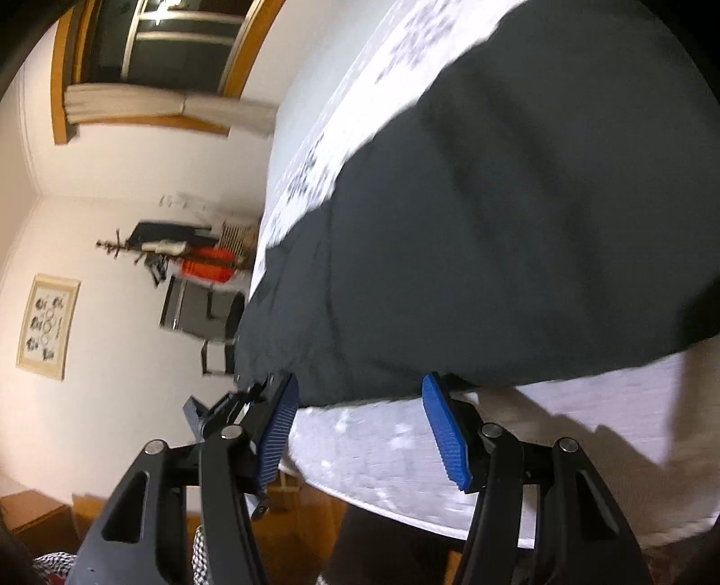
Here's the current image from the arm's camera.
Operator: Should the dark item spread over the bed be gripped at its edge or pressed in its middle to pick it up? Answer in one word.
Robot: Edge
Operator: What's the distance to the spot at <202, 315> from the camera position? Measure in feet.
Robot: 5.7
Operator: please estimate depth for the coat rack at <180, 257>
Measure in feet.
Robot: 6.3
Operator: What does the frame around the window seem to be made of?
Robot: The window frame seems to be made of wood.
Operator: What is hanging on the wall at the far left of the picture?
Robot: It is a framed picture with a light-coloured frame.
